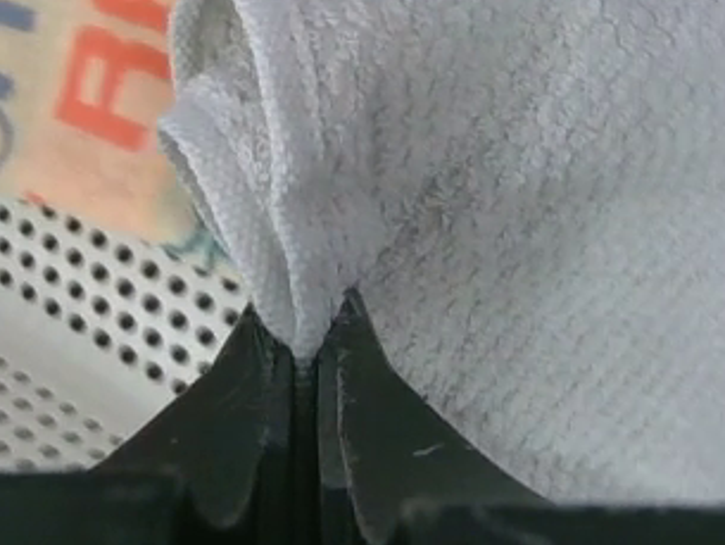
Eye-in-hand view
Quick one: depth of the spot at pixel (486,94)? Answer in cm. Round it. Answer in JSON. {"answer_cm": 14}
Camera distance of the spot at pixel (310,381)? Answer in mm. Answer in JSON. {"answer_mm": 105}
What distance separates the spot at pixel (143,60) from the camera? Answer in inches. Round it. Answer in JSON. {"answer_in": 12}
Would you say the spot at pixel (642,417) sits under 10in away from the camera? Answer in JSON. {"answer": true}
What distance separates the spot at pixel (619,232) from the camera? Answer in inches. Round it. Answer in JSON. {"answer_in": 6}
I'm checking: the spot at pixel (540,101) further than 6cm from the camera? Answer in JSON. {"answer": true}
